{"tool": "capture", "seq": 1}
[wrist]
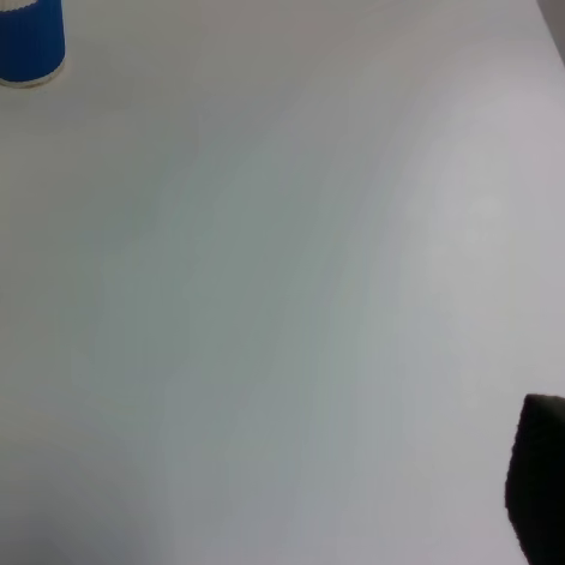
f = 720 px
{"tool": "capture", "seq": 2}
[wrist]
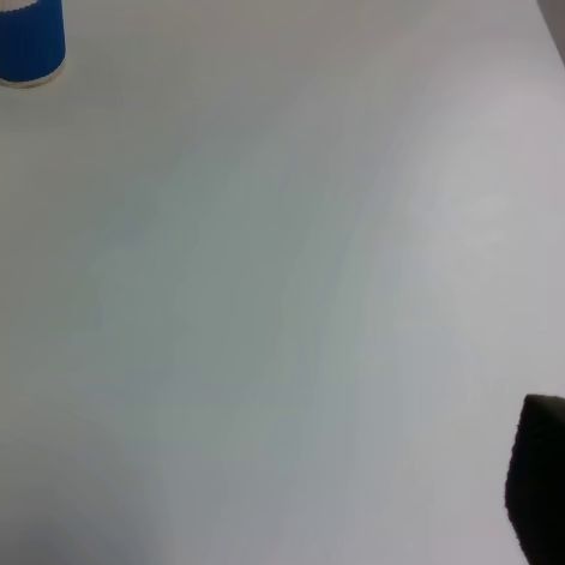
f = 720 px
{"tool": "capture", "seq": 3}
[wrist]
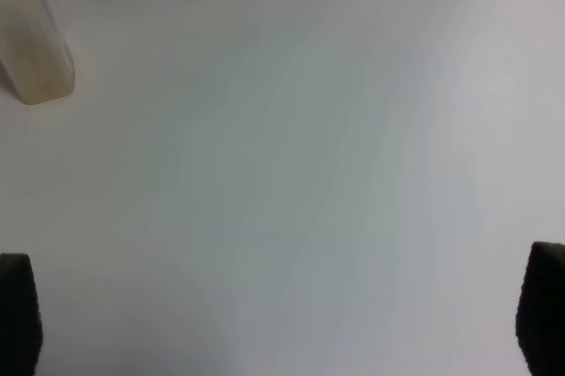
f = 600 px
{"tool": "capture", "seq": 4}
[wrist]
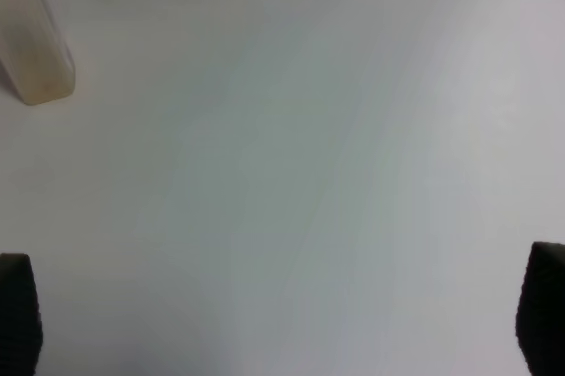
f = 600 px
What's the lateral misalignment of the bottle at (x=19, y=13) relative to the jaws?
The lateral offset of the bottle at (x=19, y=13) from the gripper fingertips is 14.5 centimeters left.
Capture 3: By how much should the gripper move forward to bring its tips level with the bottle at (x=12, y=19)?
The gripper's remaining advance to be level with the bottle at (x=12, y=19) is 26.3 centimeters.
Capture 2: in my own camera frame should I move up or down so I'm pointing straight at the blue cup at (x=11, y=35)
From the wrist cam's viewpoint, getting the tool on the blue cup at (x=11, y=35) means going up.
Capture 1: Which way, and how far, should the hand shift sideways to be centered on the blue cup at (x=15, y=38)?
The left/right gap between the gripper fingers and the blue cup at (x=15, y=38) measures 11.8 centimeters left.
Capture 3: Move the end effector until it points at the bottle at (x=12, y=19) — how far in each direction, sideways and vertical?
The planar move that aligns the end effector with the bottle at (x=12, y=19) is 15.0 centimeters left and 1.2 centimeters up.
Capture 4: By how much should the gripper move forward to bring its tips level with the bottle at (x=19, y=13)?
Along the gripper's pointing direction, the bottle at (x=19, y=13) lies ahead of the fingertips by 26.2 centimeters.
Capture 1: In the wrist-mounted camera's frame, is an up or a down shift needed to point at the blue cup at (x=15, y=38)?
To point straight at the blue cup at (x=15, y=38), the robot's hand shifts in its camera picture up.
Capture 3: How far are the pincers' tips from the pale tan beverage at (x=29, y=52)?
The distance separating the pale tan beverage at (x=29, y=52) from the fingertips is 31.9 centimeters.
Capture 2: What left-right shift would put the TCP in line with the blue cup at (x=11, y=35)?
To line the gripper up with the blue cup at (x=11, y=35), it needs to move 12.1 centimeters left.
